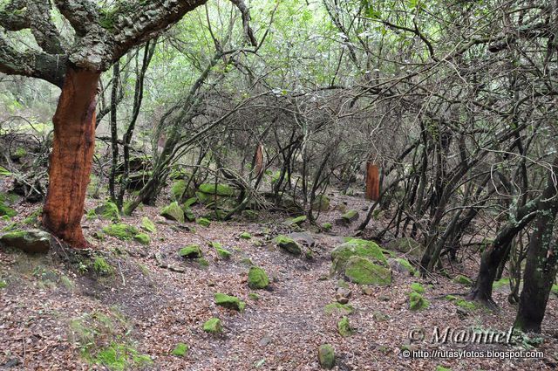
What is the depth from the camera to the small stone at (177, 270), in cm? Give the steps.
Edges: (167, 267), (185, 271)
Real span across the view ≈ 29.0 cm
Span in pixels = sqrt((185 - 167)^2 + (271 - 267)^2) = 18 px
Focal length ≈ 380 px
Depth = focal length * real span / span in pixels = 380 * 29.0 / 18 = 612.2 cm
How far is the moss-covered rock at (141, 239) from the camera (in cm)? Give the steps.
Edges: (134, 235), (150, 242)
Real span across the view ≈ 30.0 cm
Span in pixels = sqrt((150 - 134)^2 + (242 - 235)^2) = 17 px
Depth = focal length * real span / span in pixels = 380 * 30.0 / 17 = 670.6 cm
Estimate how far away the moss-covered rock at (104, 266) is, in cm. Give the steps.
Edges: (93, 267), (112, 267)
Real span across the view ≈ 24.3 cm
Span in pixels = 112 - 93 = 19 px
Depth = focal length * real span / span in pixels = 380 * 24.3 / 19 = 486.0 cm
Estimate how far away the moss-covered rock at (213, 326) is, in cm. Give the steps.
Edges: (202, 326), (222, 326)
Real span across the view ≈ 25.3 cm
Span in pixels = 222 - 202 = 20 px
Depth = focal length * real span / span in pixels = 380 * 25.3 / 20 = 480.7 cm
